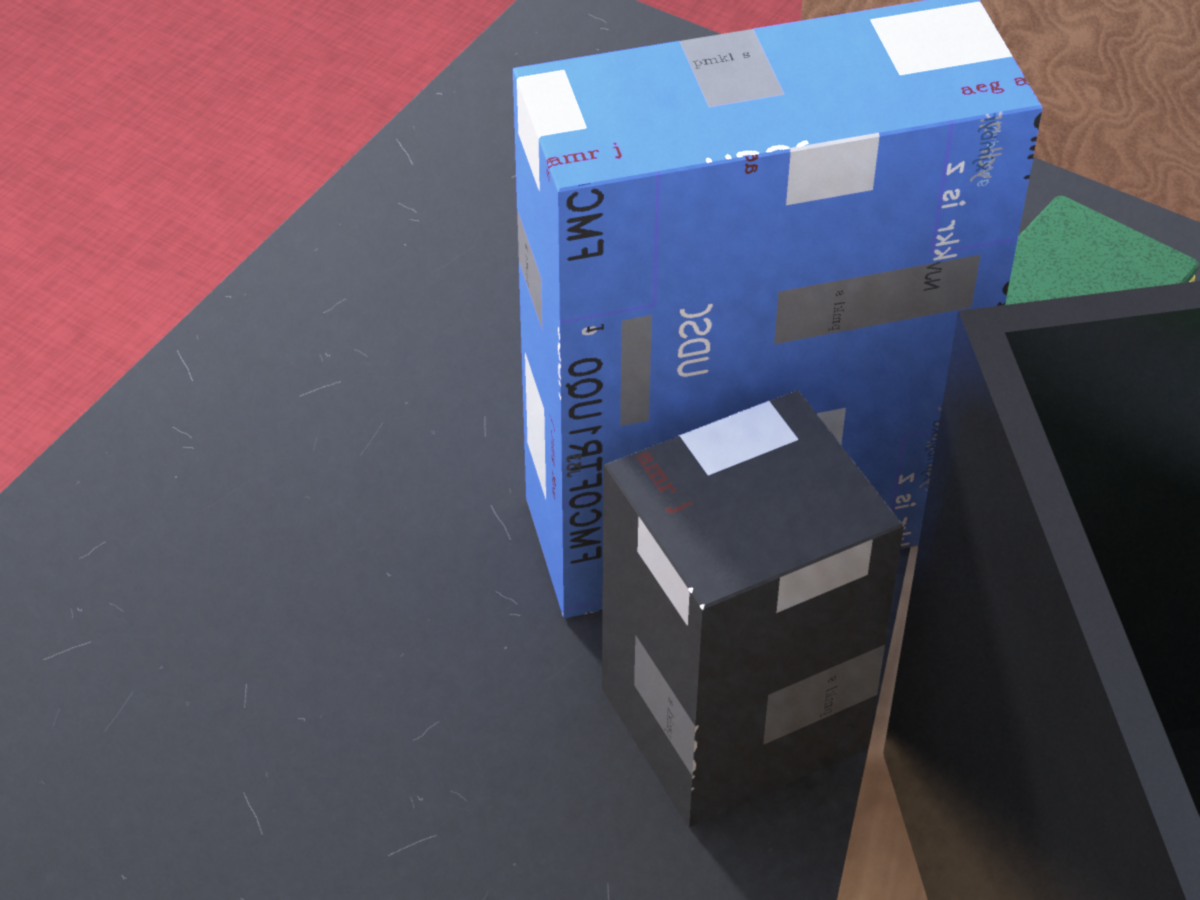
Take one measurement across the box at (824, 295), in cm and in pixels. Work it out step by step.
Actual size ≈ 16.9 cm
Endpoints: (522, 345), (1012, 265)
Apparent size = √((1012 - 522)² + (345 - 265)²) = 496 px
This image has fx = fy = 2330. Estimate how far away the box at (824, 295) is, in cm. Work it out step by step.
Distance = focal length · actual size / apparent size = 2330 · 16.9 / 496 = 79.4 cm
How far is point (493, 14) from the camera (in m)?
2.083
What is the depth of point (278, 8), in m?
2.087
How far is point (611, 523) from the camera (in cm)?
75.4
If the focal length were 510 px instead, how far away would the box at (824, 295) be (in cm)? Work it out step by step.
Distance = focal length · actual size / apparent size = 510 · 16.9 / 496 = 17.4 cm
